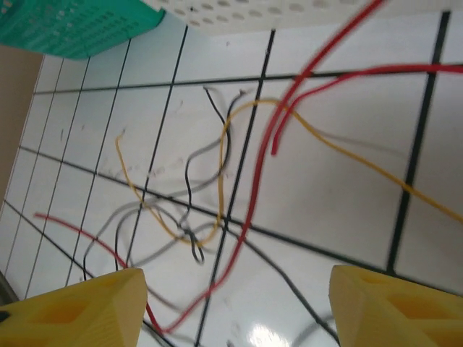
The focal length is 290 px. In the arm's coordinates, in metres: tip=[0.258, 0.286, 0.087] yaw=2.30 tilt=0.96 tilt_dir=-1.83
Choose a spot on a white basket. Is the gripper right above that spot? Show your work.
White basket: pixel (214, 17)
Going straight down, the gripper lands at: (324, 272)
Gap right in the picture ~ -0.047 m
Gap up in the picture ~ 0.171 m
Picture right, in the arm's axes = (cos(yaw), sin(yaw)) = (cos(2.30), sin(2.30)) = (-0.666, 0.746)
Picture up, in the arm's axes = (-sin(yaw), cos(yaw)) = (-0.746, -0.666)
Move = gap right * picture right + gap up * picture up = -0.047 * (-0.666, 0.746) + 0.171 * (-0.746, -0.666) = (-0.096, -0.149) m
New position = tip + move = (0.258, 0.286) + (-0.096, -0.149) = (0.162, 0.137) m
Length of the move = sqrt((-0.096)**2 + (-0.149)**2) = 0.177 m
Lined up (within 0.02 m)? 0.177 >= 0.02, so no
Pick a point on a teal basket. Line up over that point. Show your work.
Teal basket: pixel (73, 29)
Going straight down, the gripper lands at: (324, 272)
Gap right in the picture ~ -0.211 m
Gap up in the picture ~ 0.235 m
Picture right, in the arm's axes = (cos(yaw), sin(yaw)) = (cos(2.30), sin(2.30)) = (-0.666, 0.746)
Picture up, in the arm's axes = (-sin(yaw), cos(yaw)) = (-0.746, -0.666)
Move = gap right * picture right + gap up * picture up = -0.211 * (-0.666, 0.746) + 0.235 * (-0.746, -0.666) = (-0.035, -0.314) m
New position = tip + move = (0.258, 0.286) + (-0.035, -0.314) = (0.223, -0.028) m
Length of the move = sqrt((-0.035)**2 + (-0.314)**2) = 0.316 m
Lined up already (within 0.02 m)? 0.316 >= 0.02, so no
